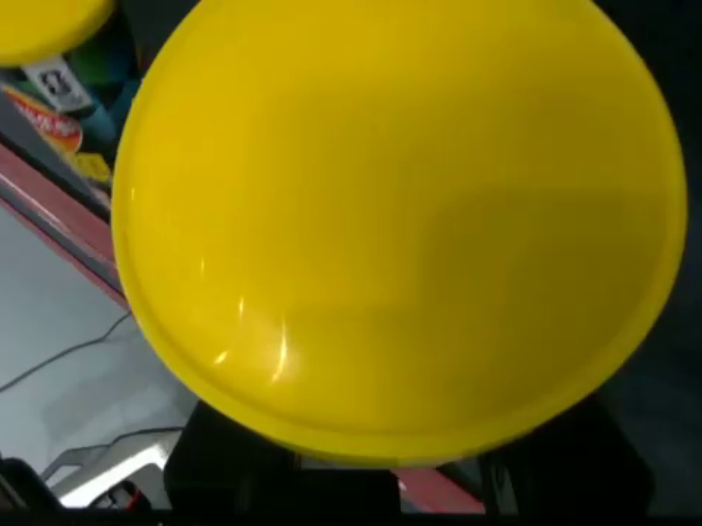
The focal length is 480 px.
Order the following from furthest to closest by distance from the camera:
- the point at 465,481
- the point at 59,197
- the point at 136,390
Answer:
the point at 136,390 > the point at 59,197 > the point at 465,481

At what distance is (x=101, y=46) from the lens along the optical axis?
199 mm

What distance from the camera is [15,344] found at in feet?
4.229

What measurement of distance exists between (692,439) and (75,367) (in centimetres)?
137.1

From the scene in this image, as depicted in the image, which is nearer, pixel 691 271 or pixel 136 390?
pixel 691 271

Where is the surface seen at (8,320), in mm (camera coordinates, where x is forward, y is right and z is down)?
(1316, -967, 163)

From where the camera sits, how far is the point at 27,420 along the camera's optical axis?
123.7 centimetres

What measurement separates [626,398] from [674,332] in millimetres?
66

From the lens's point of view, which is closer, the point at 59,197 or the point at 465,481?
the point at 465,481

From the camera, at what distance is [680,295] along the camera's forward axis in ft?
1.205

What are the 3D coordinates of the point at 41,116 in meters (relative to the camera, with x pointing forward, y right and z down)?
(0.213, -0.141, -0.067)

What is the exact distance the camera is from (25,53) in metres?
0.179

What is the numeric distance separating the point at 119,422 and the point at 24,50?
124.4cm

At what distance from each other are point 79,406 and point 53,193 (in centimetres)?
103.5

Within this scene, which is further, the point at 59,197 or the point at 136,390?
the point at 136,390

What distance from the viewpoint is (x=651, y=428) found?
12.94 inches

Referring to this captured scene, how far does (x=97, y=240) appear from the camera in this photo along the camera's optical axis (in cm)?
40.6

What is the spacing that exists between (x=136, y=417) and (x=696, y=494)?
1.219 meters

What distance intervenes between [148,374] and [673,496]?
1207mm

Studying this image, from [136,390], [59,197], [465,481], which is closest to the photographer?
[465,481]

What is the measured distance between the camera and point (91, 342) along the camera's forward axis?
128.2cm

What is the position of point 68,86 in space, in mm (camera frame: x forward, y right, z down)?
(200, -121, -75)

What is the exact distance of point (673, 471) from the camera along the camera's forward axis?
31.6 centimetres
